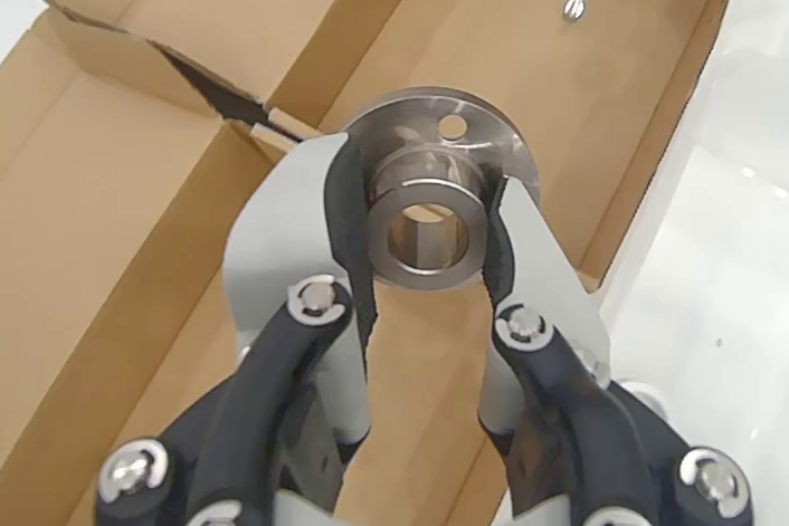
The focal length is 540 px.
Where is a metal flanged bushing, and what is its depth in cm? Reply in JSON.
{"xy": [417, 192], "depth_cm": 12.9}
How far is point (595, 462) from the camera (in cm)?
6.9
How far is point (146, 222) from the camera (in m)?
0.300
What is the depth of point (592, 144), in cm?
36.8
